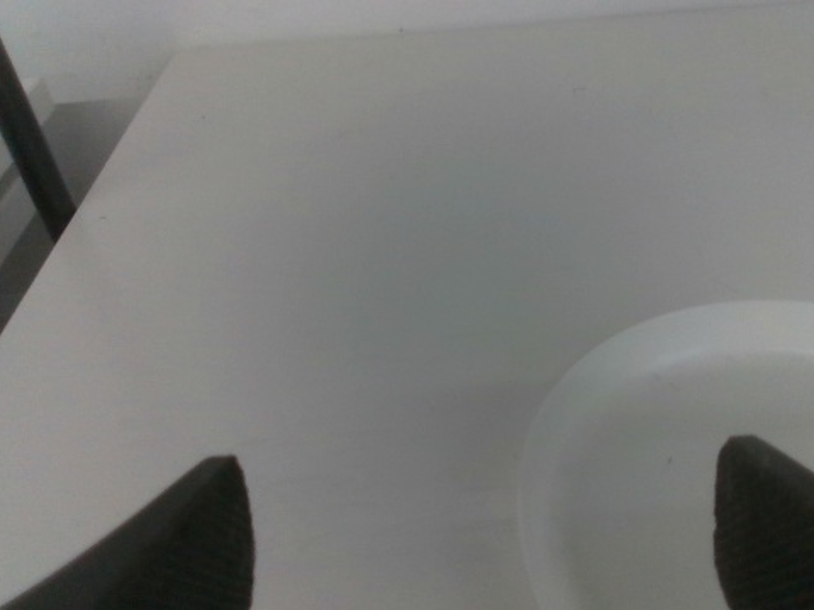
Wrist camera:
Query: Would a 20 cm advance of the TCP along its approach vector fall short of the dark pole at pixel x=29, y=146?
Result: Yes.
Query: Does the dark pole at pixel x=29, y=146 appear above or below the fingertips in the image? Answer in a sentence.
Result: The dark pole at pixel x=29, y=146 appears above the fingertips in the image.
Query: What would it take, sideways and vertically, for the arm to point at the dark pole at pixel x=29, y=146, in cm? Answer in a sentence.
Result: The planar move that aligns the end effector with the dark pole at pixel x=29, y=146 is 22.2 cm left and 0.8 cm up.
